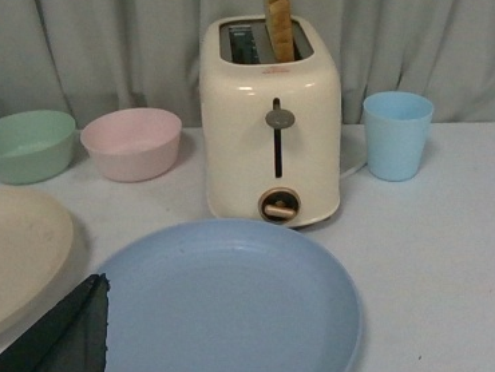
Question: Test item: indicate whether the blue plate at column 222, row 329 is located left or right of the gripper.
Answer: Left.

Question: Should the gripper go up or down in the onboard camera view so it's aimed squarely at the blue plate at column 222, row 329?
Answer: Down.

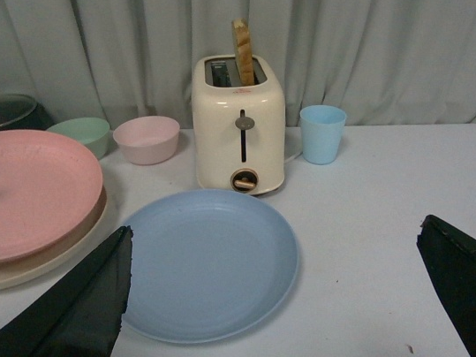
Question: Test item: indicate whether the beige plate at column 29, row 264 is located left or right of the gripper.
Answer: Left.

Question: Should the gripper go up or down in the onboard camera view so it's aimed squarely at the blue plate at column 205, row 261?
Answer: Down.

